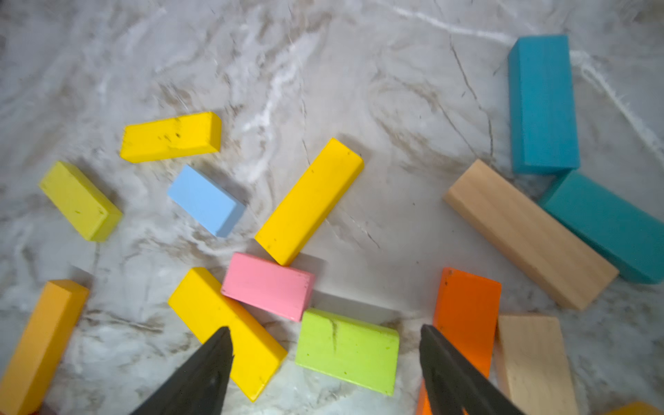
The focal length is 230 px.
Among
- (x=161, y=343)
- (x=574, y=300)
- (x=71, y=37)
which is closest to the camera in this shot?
(x=574, y=300)

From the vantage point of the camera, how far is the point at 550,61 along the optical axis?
0.154 metres

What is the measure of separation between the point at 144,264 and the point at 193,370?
169 millimetres

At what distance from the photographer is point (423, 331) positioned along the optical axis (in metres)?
0.093

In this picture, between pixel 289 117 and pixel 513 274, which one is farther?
pixel 289 117

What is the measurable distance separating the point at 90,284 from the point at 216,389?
204 millimetres

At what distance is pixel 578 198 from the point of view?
0.439 ft

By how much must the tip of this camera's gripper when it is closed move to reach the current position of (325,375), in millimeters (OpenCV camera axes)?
(-2, 53, 58)

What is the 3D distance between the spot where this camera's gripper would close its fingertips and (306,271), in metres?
0.075

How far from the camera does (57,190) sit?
0.215 meters

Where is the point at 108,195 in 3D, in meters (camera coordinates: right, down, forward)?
(-0.207, -0.010, 0.220)

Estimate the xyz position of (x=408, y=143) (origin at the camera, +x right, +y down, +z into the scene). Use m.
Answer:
(0.061, -0.044, 0.175)

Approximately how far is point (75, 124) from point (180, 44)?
0.139m

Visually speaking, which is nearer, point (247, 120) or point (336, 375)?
point (336, 375)

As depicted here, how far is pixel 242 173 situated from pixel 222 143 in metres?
0.036

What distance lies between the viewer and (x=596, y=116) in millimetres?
154

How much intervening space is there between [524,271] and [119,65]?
1.341ft

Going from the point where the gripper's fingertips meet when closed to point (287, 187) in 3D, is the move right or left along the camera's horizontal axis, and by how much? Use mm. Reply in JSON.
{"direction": "left", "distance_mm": 32}

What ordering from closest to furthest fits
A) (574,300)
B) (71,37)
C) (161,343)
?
1. (574,300)
2. (161,343)
3. (71,37)

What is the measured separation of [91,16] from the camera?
0.938 ft

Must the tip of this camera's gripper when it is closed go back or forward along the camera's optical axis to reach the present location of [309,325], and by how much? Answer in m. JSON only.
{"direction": "forward", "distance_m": 0.052}

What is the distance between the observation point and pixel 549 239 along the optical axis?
0.132 meters

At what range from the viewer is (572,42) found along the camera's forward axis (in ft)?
0.553

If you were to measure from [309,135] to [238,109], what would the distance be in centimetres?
7.4

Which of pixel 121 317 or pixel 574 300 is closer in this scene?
pixel 574 300

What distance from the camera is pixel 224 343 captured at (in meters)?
0.089

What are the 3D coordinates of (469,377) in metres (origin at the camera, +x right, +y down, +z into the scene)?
(0.041, 0.046, 0.067)
